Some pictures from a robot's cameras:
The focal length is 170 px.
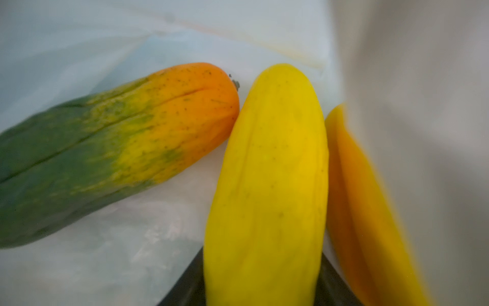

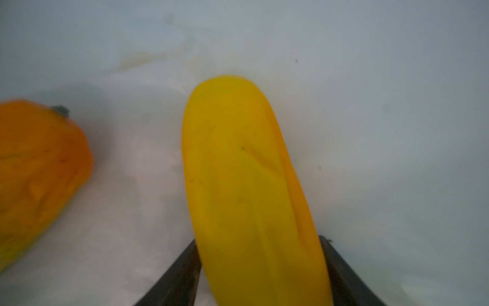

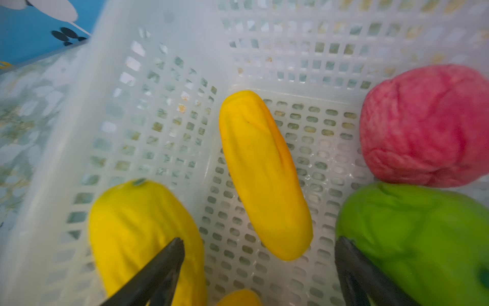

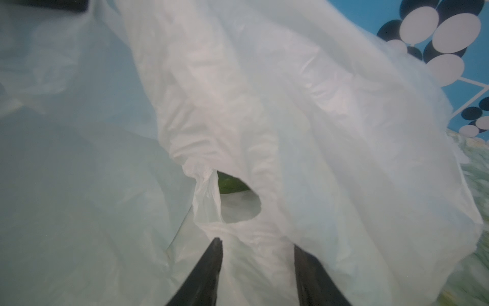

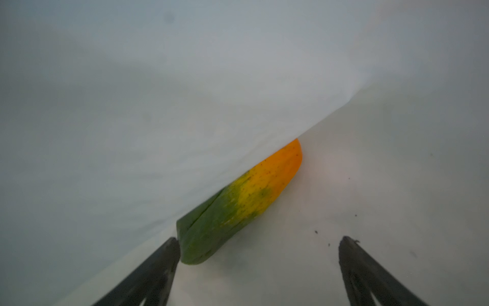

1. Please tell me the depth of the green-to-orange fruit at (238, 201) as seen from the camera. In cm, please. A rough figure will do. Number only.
12
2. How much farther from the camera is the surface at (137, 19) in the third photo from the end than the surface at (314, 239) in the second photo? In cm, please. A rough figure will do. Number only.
3
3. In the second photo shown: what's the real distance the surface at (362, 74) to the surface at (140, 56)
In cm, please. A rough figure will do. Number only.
16
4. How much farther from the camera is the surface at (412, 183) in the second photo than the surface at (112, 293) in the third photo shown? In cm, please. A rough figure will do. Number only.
4
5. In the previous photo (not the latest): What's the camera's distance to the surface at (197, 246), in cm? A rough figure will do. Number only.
20
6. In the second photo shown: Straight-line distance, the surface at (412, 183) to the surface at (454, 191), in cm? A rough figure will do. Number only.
3
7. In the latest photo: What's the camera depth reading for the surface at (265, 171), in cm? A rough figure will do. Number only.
12
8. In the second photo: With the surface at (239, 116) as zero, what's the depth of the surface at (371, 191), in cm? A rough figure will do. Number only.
3
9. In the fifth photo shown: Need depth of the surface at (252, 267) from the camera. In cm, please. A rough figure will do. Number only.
14
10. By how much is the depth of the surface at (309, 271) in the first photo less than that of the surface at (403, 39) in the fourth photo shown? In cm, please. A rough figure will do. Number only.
28
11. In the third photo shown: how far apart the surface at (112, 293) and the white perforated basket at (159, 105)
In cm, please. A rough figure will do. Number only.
11
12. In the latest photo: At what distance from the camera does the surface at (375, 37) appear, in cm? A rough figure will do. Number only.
18
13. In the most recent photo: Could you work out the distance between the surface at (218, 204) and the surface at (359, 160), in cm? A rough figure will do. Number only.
11
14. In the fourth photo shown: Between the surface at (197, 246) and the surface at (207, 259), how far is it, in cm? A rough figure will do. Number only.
15
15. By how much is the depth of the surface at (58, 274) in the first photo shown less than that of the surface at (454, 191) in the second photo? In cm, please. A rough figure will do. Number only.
4
